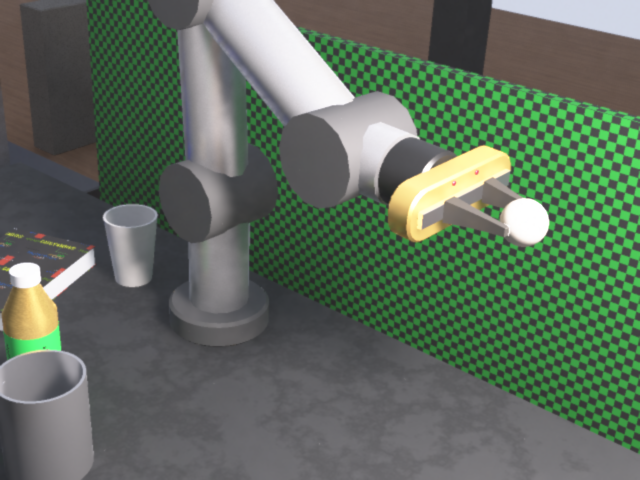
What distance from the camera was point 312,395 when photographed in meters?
1.07

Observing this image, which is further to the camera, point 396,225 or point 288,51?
point 288,51

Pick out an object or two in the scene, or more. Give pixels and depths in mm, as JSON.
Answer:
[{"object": "ball", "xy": [525, 222], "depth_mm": 801}]

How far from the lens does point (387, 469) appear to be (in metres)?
0.97

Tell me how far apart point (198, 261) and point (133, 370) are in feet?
0.50

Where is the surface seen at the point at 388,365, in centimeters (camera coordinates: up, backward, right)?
(-15.4, -113.5, 8.4)

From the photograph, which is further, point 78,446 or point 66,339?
point 66,339

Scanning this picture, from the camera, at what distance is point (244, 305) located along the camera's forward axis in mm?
1177

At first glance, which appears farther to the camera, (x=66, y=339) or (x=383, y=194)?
(x=66, y=339)

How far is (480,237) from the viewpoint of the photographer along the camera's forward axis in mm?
1265

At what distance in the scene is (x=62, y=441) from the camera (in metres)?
0.90

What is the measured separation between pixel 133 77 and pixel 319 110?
80.7 centimetres

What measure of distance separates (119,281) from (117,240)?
2.78 inches

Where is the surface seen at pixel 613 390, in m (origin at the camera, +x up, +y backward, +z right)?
(-0.197, -1.210, 0.385)

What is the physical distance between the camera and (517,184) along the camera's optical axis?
3.935 ft

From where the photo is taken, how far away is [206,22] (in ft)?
3.24

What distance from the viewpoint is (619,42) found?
4.99 metres

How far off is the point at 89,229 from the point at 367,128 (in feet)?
2.15
